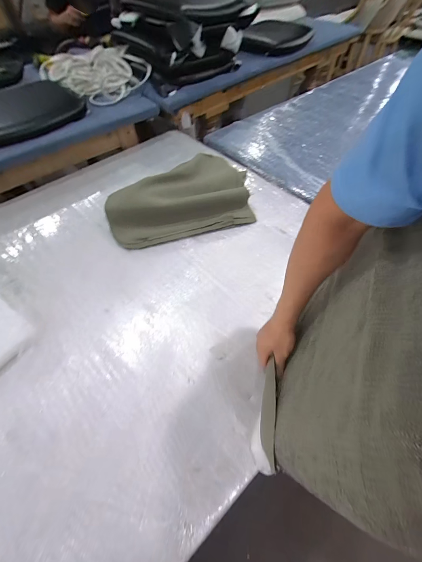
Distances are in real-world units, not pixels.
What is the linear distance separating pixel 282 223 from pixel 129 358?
622mm

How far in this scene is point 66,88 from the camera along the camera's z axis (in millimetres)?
1048

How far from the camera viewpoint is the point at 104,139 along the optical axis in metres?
1.055

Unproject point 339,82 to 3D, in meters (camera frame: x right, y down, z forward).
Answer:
(0.764, -1.185, 1.427)

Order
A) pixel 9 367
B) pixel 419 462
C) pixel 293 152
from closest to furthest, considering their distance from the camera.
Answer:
pixel 419 462
pixel 9 367
pixel 293 152

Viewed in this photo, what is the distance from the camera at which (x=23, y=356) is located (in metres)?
0.572

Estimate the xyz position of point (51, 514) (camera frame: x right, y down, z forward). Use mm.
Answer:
(-284, 419, 428)

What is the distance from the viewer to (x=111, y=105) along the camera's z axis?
1037 millimetres

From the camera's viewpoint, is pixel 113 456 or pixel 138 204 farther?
pixel 138 204

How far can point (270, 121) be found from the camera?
3.866ft

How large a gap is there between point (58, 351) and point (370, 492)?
2.097ft

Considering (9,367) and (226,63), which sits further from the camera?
(226,63)

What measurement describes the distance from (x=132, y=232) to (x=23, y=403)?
517 millimetres

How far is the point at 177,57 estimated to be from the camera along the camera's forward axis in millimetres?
1014

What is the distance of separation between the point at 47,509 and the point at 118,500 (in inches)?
4.92

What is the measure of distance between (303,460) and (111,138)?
1.270 metres

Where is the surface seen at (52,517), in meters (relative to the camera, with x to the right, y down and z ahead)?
(-0.282, 0.421, 0.427)

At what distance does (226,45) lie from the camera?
3.791 ft

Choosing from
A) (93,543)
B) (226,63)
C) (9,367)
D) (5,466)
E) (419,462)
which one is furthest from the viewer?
(226,63)

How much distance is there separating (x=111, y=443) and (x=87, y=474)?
6.0cm

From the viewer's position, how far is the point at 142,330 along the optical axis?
61.7 centimetres

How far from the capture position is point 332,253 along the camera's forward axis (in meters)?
0.368

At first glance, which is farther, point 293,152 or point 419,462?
point 293,152
